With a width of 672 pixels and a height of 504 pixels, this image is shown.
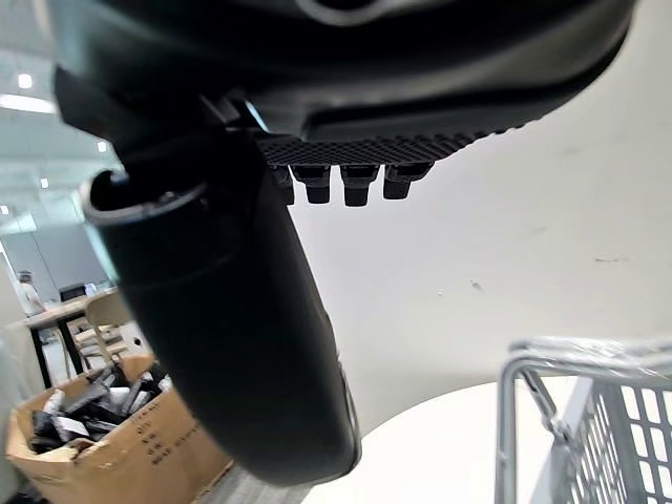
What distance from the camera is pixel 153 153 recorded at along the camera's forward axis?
5.2cm

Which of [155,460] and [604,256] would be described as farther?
[155,460]

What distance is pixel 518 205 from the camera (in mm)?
555

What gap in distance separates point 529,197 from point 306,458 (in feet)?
2.001

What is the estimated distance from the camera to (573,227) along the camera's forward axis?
53.5 centimetres

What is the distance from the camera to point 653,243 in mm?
504

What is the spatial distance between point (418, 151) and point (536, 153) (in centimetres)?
57.4

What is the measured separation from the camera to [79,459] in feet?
2.801

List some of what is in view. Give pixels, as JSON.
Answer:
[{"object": "wall", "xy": [505, 240]}, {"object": "box", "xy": [95, 441]}]

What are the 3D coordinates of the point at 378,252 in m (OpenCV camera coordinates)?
(0.091, -0.021, 0.658)

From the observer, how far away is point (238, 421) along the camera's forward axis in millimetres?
63

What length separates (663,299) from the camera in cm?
51.3

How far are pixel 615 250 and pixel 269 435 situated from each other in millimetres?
665

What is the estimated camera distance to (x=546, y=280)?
56.5 centimetres

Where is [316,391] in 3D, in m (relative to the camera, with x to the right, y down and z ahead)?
(-0.004, 0.025, 0.062)

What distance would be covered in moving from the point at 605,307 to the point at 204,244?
2.282 ft

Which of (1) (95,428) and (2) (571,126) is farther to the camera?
(1) (95,428)

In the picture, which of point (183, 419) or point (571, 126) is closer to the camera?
point (571, 126)
